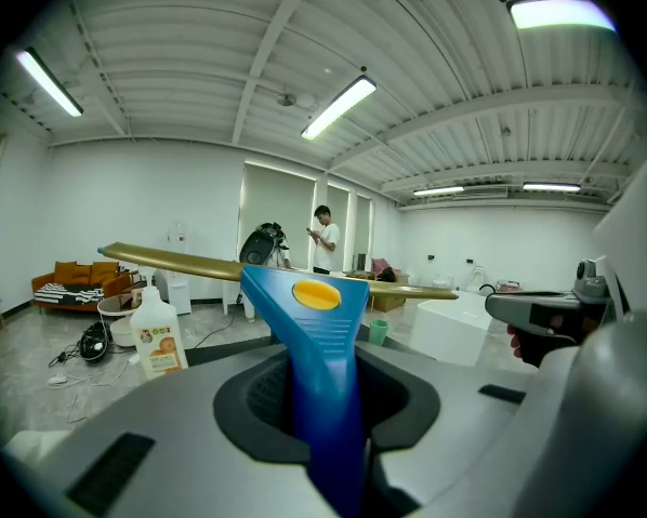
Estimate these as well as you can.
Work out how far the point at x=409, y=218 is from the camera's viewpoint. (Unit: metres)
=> 5.18
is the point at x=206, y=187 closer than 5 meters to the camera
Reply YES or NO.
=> YES
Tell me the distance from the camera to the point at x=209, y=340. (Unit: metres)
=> 1.60
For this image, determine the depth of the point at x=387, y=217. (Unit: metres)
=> 5.05
